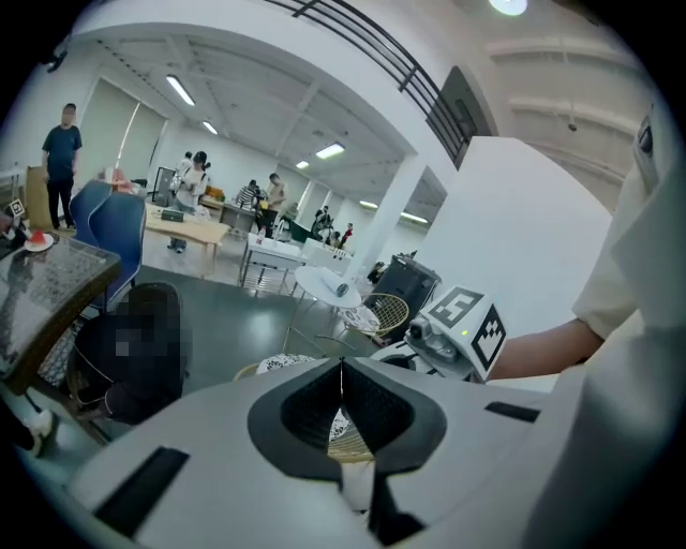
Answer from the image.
- shallower of the point at x=253, y=355 and the point at x=227, y=293: The point at x=253, y=355.
- shallower of the point at x=341, y=148 and the point at x=327, y=262: The point at x=341, y=148.
- shallower of the point at x=342, y=135 and the point at x=328, y=284: The point at x=328, y=284.
- the point at x=253, y=355 to the point at x=341, y=148 straight line: 11 ft.
